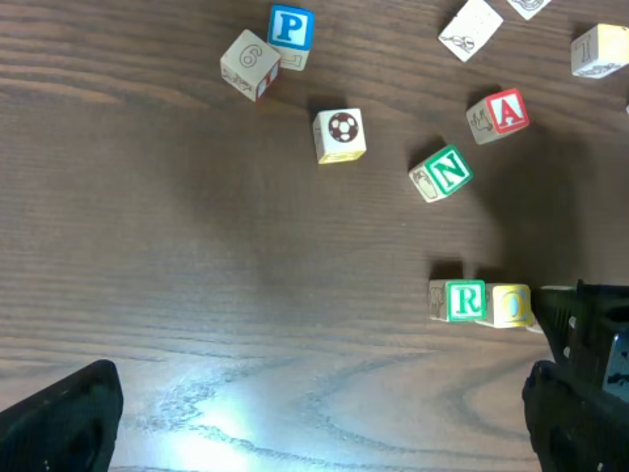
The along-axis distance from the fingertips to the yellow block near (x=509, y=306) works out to 183 millimetres.
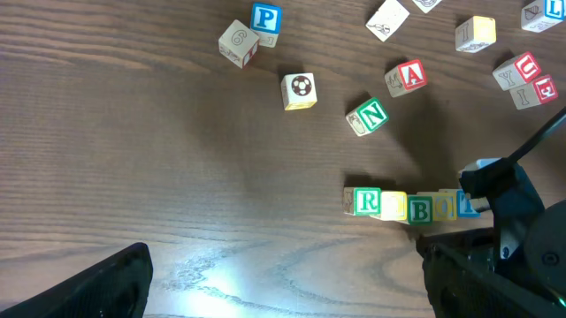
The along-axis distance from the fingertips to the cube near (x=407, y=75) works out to 254 millimetres.
